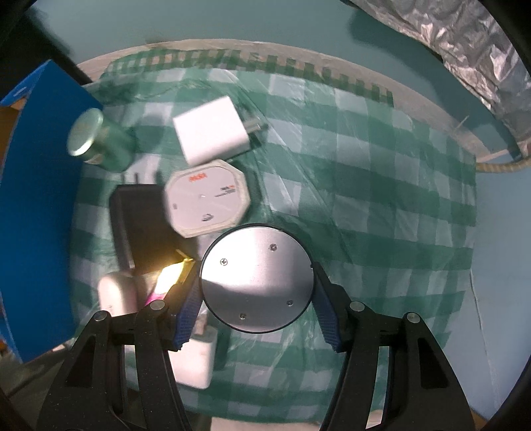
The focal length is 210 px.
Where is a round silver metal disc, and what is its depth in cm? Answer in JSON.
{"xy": [257, 265], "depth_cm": 9.7}
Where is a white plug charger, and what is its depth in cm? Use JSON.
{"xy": [212, 133], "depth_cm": 14.4}
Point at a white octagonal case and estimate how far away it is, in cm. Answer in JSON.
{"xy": [207, 199], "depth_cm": 14.6}
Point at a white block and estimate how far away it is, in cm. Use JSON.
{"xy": [196, 361], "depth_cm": 12.9}
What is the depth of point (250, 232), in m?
0.10
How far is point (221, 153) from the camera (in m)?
0.15
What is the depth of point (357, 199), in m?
0.17
